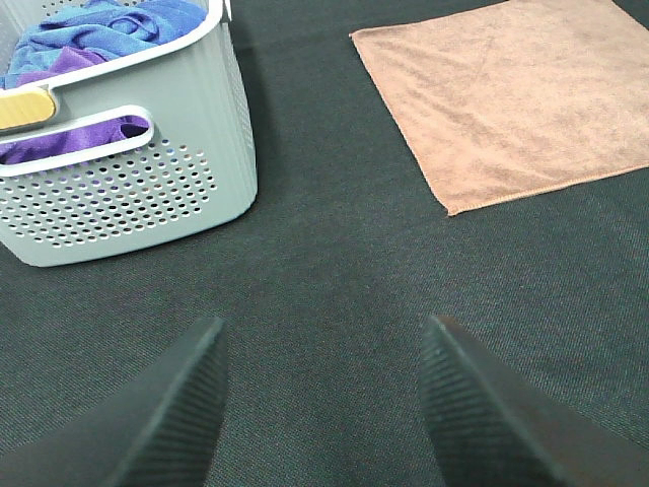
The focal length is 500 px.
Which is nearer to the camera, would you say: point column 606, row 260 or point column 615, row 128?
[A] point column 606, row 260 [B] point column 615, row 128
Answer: [A]
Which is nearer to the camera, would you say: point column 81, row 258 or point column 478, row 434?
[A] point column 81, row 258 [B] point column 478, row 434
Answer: [B]
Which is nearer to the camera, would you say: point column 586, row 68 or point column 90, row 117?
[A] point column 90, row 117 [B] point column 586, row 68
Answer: [A]
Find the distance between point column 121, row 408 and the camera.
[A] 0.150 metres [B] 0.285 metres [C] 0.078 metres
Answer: [C]
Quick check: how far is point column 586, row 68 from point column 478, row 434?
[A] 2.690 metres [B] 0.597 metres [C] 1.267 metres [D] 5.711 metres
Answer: [B]
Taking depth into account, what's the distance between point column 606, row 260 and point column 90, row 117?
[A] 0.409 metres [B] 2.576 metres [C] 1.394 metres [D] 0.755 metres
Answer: [A]
